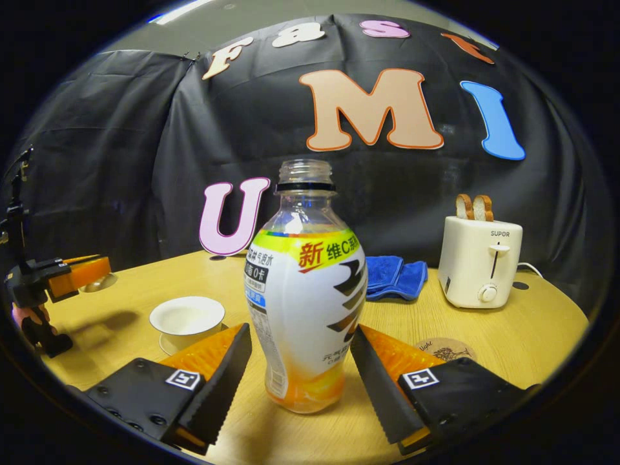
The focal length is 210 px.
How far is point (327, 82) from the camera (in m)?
0.471
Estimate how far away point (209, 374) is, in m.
0.072
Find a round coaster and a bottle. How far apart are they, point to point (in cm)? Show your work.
Round coaster: pixel (448, 349), depth ~ 18.2 cm
Bottle: pixel (305, 273), depth ~ 8.6 cm
Difference in the image plane ~ 23.8 cm
Depth difference = 18.2 - 8.6 = 9.6 cm
Total distance = sqrt(difference in the image plane**2 + depth difference**2) = sqrt(23.8**2 + 9.6**2) = 25.7 cm
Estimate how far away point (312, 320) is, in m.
0.089
